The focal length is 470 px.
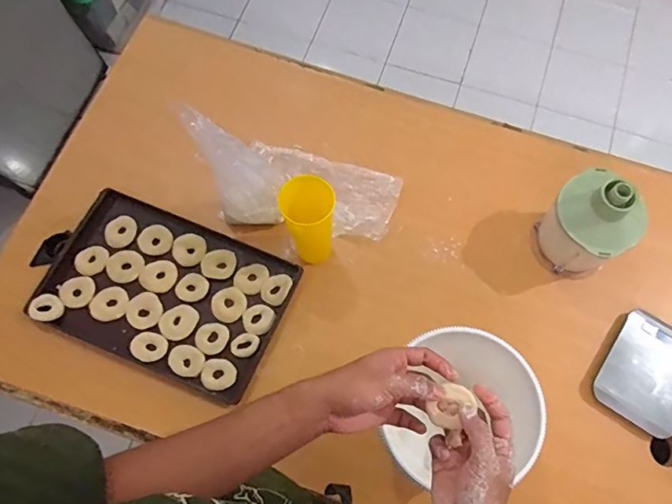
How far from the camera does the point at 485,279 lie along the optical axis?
782 millimetres

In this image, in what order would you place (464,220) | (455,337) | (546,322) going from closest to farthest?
1. (455,337)
2. (546,322)
3. (464,220)

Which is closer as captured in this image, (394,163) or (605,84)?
(394,163)

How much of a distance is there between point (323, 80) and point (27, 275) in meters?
0.61

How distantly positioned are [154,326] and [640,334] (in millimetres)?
775

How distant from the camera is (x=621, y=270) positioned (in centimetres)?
75.6

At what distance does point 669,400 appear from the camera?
0.66 m

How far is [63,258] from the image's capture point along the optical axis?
0.81 metres

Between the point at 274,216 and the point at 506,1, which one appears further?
the point at 506,1

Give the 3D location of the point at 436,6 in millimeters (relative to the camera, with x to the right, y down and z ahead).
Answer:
(403, -943, 1907)

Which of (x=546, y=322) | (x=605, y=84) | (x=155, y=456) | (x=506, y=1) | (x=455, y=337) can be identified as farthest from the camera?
(x=506, y=1)

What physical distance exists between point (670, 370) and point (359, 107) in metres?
0.70

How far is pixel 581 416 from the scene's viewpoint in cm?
69.9

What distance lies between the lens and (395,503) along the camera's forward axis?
64.5 centimetres

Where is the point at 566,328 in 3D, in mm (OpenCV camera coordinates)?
(381, 127, 735)

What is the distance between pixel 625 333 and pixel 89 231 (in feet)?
2.92

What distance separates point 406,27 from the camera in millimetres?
1857

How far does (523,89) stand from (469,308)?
50.80 inches

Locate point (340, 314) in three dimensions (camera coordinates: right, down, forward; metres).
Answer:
(0.010, 0.106, 0.770)

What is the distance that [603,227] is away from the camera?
66.0 centimetres

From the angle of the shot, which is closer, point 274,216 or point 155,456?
point 155,456

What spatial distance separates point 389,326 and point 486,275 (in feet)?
0.62

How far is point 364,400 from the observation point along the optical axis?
412 mm
